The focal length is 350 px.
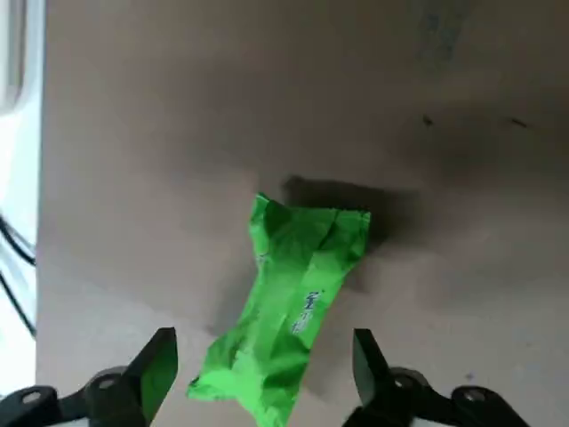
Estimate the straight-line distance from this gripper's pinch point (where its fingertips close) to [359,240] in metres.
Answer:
0.060

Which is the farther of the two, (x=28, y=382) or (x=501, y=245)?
(x=28, y=382)

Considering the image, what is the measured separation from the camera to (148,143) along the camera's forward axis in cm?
21.6

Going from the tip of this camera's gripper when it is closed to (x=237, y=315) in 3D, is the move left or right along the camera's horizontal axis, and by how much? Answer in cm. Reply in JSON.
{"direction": "left", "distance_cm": 2.0}

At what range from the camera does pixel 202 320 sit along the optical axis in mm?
213

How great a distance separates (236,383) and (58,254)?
181 millimetres

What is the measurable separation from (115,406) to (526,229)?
166 millimetres

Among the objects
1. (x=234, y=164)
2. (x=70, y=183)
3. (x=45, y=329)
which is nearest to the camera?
(x=234, y=164)

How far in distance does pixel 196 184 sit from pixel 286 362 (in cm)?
11.3

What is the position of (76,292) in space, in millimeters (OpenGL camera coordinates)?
(-153, -56, -250)

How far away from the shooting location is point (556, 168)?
14.3cm

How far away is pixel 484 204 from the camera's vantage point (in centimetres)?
15.4

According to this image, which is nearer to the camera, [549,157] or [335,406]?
[549,157]

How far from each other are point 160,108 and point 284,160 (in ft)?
0.289

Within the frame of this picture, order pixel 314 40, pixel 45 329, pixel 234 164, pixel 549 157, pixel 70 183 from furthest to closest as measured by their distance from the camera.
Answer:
1. pixel 45 329
2. pixel 70 183
3. pixel 234 164
4. pixel 314 40
5. pixel 549 157

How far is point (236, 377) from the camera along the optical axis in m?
0.156

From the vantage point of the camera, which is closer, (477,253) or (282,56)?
(477,253)

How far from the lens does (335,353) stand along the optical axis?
185 mm

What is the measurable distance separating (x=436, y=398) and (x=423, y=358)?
0.246ft

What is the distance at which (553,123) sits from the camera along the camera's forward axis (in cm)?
14.2

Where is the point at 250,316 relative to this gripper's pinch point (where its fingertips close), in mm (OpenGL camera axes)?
(-7, 9, 1)

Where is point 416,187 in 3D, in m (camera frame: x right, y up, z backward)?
(0.062, 0.013, -0.163)

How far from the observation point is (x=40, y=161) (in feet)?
0.826

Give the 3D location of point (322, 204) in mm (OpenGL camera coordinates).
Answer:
(19, 6, -180)

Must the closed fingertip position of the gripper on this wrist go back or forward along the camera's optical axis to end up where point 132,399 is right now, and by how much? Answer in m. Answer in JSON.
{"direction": "back", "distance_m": 0.064}

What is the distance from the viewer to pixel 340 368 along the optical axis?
0.185 m

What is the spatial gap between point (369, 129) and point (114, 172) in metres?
0.167
